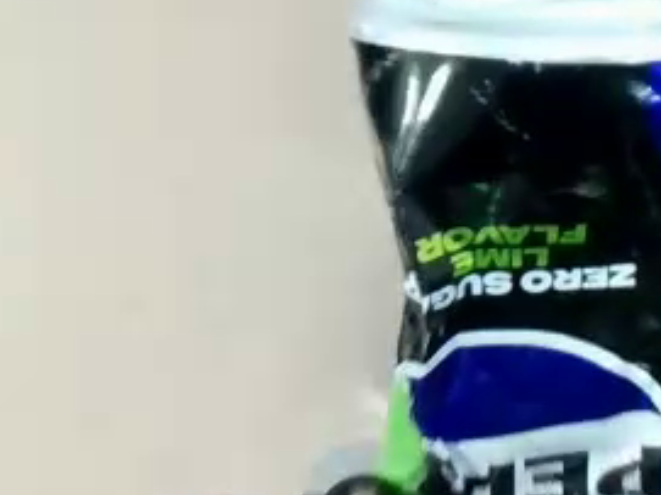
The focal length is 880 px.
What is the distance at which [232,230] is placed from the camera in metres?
0.379

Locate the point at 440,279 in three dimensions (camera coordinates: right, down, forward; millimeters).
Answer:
(13, 4, 105)

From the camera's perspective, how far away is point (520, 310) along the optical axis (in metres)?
0.104

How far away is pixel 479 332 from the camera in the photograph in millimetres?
106

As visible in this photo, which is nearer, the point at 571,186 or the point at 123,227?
the point at 571,186

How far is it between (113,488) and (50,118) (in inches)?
6.74

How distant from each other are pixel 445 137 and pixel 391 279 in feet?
0.873

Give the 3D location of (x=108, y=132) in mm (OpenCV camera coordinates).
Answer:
(-103, -50, 397)

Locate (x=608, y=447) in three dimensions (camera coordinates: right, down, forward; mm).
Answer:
(35, 26, 108)

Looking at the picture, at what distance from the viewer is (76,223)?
0.397 m

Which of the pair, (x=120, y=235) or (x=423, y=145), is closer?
(x=423, y=145)

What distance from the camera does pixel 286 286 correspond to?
372 millimetres

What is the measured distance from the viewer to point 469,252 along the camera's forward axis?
0.103 m

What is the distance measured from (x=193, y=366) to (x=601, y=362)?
291mm

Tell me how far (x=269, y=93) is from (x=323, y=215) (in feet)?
0.193

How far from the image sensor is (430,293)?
0.350ft

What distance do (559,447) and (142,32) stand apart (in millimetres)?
334

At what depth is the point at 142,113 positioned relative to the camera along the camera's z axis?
0.394 m

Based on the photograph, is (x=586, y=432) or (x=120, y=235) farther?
(x=120, y=235)

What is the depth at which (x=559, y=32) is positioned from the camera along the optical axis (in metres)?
0.092

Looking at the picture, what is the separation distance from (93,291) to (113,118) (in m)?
0.078
